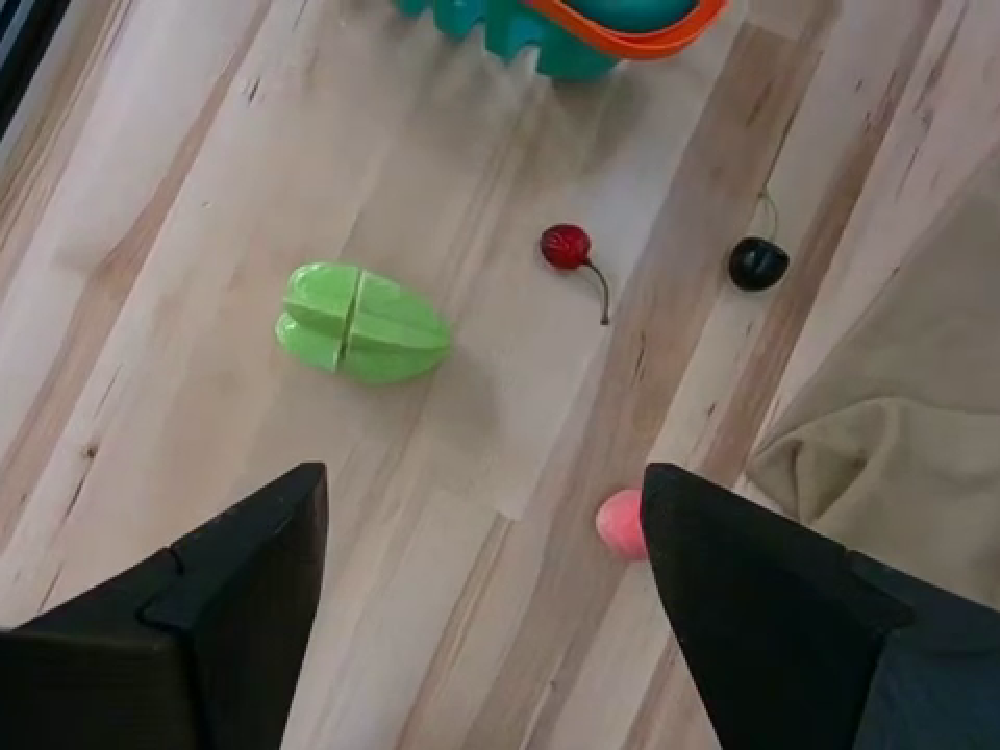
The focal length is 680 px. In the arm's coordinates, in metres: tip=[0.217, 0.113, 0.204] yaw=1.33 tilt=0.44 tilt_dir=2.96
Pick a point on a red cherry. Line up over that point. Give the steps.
Red cherry: pixel (565, 240)
Going straight down, the gripper lands at: (474, 461)
Gap right in the picture ~ 0.044 m
Gap up in the picture ~ 0.103 m
Picture right, in the arm's axes = (cos(yaw), sin(yaw)) = (cos(1.33), sin(1.33)) = (0.238, 0.971)
Picture up, in the arm's axes = (-sin(yaw), cos(yaw)) = (-0.971, 0.238)
Move = gap right * picture right + gap up * picture up = 0.044 * (0.238, 0.971) + 0.103 * (-0.971, 0.238) = (-0.090, 0.067) m
New position = tip + move = (0.217, 0.113) + (-0.090, 0.067) = (0.127, 0.180) m
Distance to move = sqrt((-0.090)**2 + 0.067**2) = 0.112 m
Lined up before moving (within 0.02 m)? 0.112 >= 0.02, so no
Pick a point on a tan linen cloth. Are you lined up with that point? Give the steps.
Tan linen cloth: pixel (926, 457)
Going straight down, the gripper lands at: (474, 461)
Gap right in the picture ~ 0.208 m
Gap up in the picture ~ 0.001 m
Picture right, in the arm's axes = (cos(yaw), sin(yaw)) = (cos(1.33), sin(1.33)) = (0.238, 0.971)
Picture up, in the arm's axes = (-sin(yaw), cos(yaw)) = (-0.971, 0.238)
Move = gap right * picture right + gap up * picture up = 0.208 * (0.238, 0.971) + 0.001 * (-0.971, 0.238) = (0.049, 0.202) m
New position = tip + move = (0.217, 0.113) + (0.049, 0.202) = (0.266, 0.315) m
Distance to move = sqrt(0.049**2 + 0.202**2) = 0.208 m
Lined up (within 0.02 m)? 0.208 >= 0.02, so no
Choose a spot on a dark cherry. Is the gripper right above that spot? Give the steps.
Dark cherry: pixel (759, 261)
Going straight down, the gripper lands at: (474, 461)
Gap right in the picture ~ 0.134 m
Gap up in the picture ~ 0.093 m
Picture right, in the arm's axes = (cos(yaw), sin(yaw)) = (cos(1.33), sin(1.33)) = (0.238, 0.971)
Picture up, in the arm's axes = (-sin(yaw), cos(yaw)) = (-0.971, 0.238)
Move = gap right * picture right + gap up * picture up = 0.134 * (0.238, 0.971) + 0.093 * (-0.971, 0.238) = (-0.058, 0.152) m
New position = tip + move = (0.217, 0.113) + (-0.058, 0.152) = (0.159, 0.265) m
Distance to move = sqrt((-0.058)**2 + 0.152**2) = 0.163 m
Lined up (within 0.02 m)? 0.163 >= 0.02, so no
